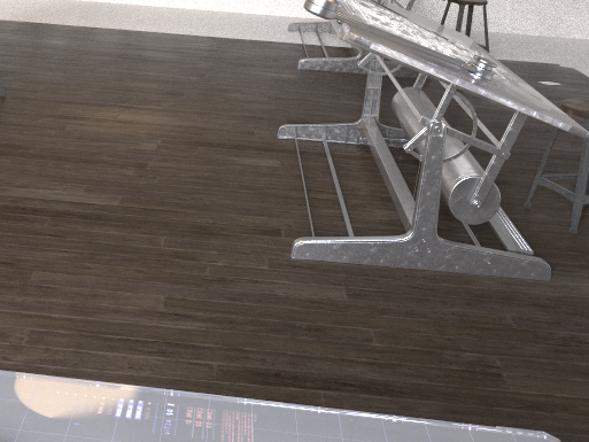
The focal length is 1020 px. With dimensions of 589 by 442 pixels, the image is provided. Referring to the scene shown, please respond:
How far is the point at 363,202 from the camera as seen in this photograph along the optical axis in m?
4.69

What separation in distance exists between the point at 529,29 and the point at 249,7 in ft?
9.02

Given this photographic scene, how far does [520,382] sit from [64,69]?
439 centimetres

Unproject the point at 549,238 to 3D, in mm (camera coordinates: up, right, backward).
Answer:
(-62, 1073, -4511)

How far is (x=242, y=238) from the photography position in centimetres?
412

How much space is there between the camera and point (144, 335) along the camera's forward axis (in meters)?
3.23

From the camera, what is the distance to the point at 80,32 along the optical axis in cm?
809

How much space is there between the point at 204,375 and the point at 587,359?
1252 millimetres

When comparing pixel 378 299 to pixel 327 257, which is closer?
pixel 378 299

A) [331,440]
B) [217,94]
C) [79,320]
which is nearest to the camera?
[331,440]

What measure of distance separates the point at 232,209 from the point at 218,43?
13.3ft

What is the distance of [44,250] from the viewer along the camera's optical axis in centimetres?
376

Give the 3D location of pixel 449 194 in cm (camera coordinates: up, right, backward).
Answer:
(11, 59, -401)

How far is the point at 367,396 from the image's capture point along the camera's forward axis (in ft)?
9.99

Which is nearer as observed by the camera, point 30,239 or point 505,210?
point 30,239

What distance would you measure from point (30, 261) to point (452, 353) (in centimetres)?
150

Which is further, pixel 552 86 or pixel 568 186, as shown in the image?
pixel 552 86

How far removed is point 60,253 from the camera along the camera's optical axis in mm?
3762

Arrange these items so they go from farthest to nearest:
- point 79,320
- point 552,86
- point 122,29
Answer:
1. point 122,29
2. point 552,86
3. point 79,320

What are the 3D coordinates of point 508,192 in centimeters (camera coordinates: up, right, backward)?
(15, 102, -508)

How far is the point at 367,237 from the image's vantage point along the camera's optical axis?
399cm

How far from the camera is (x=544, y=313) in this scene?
3.75 m

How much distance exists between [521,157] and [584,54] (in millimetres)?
3982
